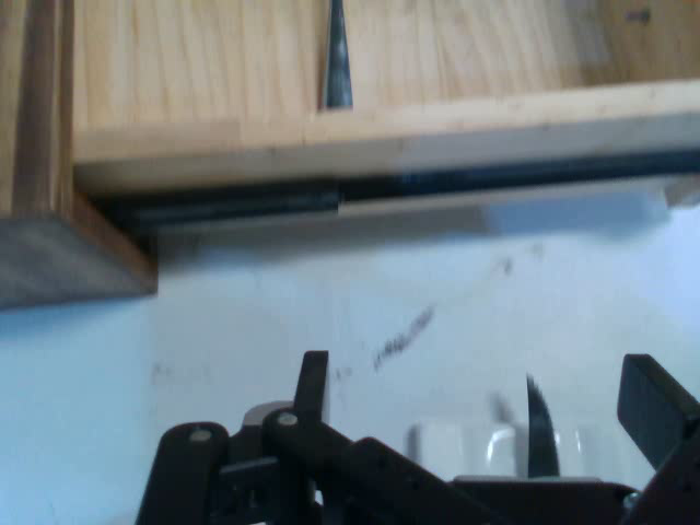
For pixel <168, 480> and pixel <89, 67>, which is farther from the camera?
pixel <89, 67>
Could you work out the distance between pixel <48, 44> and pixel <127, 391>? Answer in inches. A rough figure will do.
7 inches
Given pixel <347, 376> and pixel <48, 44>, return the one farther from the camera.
pixel <347, 376>
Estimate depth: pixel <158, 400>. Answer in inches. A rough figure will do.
14 inches
